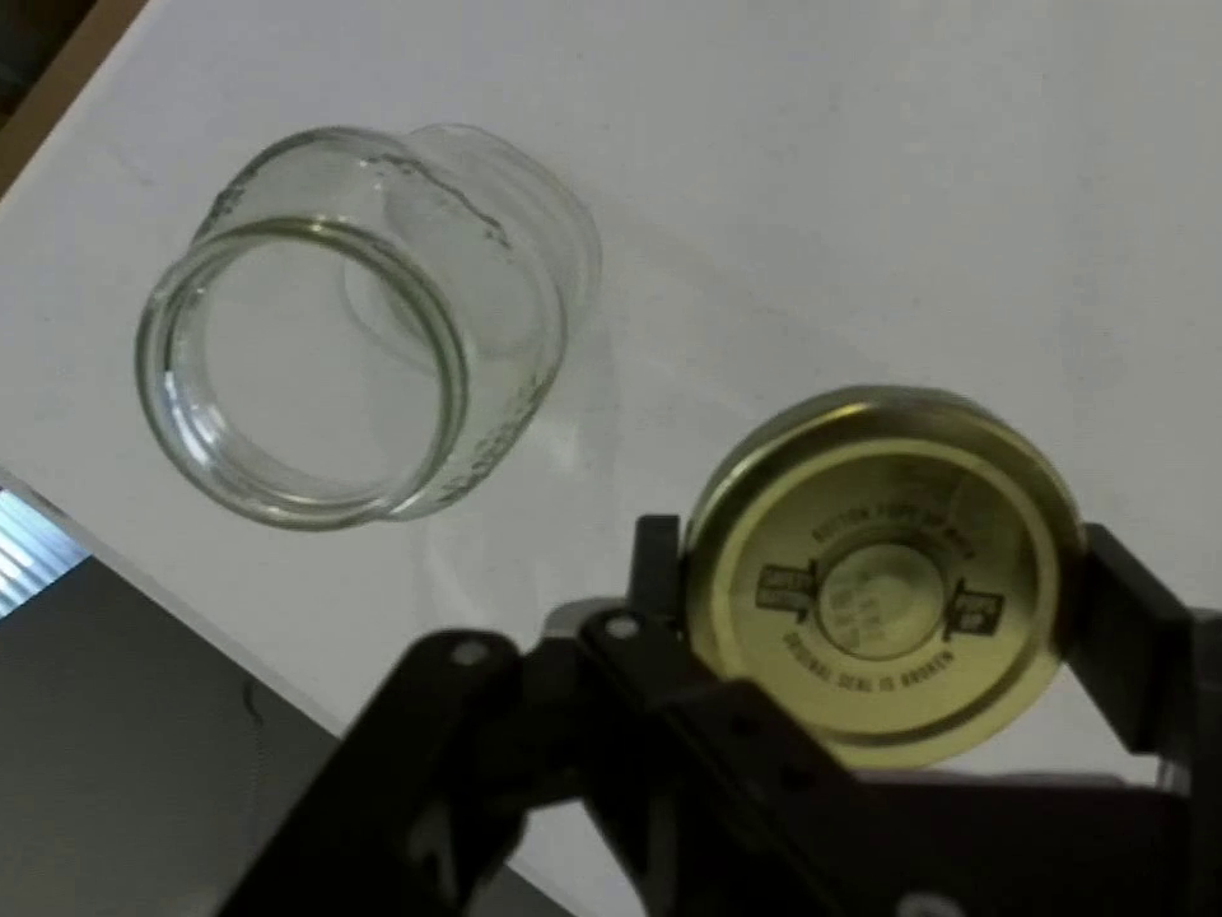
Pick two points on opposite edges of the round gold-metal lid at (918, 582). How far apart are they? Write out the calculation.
Real size ≈ 5.6 cm
Opposite edges: (701, 554), (1060, 601)
Size in pixels = √((1060 - 701)² + (601 - 554)²) = 362 px
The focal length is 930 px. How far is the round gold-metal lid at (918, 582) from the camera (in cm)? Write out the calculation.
Depth = focal length × real size / size in pixels = 930 × 5.6 / 362 = 14.4 cm
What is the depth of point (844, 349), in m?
0.354
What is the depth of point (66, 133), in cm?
32.7
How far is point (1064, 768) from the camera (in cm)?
42.0
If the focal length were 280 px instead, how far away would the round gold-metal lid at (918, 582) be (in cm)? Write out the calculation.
Depth = focal length × real size / size in pixels = 280 × 5.6 / 362 = 4.3 cm
